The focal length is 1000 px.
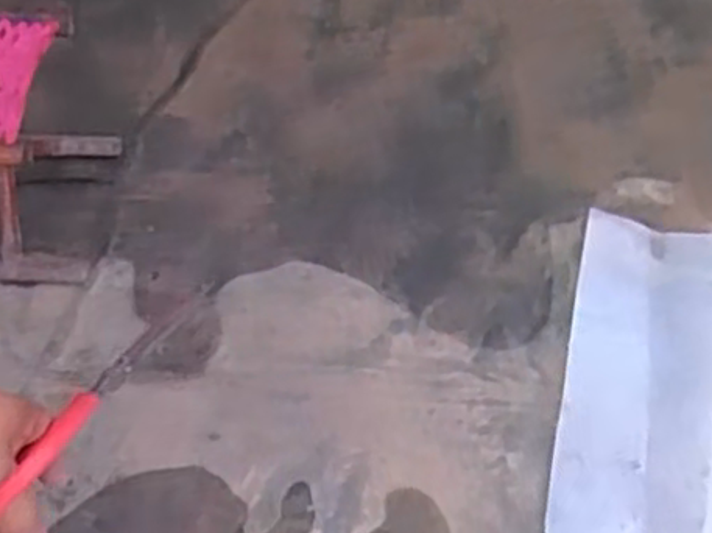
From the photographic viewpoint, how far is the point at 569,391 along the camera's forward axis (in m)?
1.266

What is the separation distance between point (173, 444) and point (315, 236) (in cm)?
36.4

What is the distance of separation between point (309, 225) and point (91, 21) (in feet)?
1.732

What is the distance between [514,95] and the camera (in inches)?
59.77

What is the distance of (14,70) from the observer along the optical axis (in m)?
1.257

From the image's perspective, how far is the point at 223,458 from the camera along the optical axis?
125.7cm

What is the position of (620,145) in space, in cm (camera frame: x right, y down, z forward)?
(37.8, -17.2, 144.1)

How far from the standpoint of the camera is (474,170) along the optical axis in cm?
145.1

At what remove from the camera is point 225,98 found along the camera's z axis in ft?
4.993

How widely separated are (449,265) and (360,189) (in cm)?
18.4

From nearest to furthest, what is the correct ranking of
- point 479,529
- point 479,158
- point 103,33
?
point 479,529
point 479,158
point 103,33

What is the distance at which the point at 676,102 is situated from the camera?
4.812ft

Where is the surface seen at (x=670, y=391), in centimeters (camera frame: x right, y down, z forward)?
(39.3, 15.7, 125.4)

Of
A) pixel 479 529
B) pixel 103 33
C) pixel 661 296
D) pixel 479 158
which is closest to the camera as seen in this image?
pixel 479 529

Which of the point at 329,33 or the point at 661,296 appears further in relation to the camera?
the point at 329,33

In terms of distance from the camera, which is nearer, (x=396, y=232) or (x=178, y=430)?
(x=178, y=430)

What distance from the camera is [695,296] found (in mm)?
1317

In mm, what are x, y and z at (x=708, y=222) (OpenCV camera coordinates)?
(479, -60, 1374)

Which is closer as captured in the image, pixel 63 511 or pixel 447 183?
pixel 63 511

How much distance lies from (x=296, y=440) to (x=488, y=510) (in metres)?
0.254

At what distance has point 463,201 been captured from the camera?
1.428m

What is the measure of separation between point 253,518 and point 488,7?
2.910ft

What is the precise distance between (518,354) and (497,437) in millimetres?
116
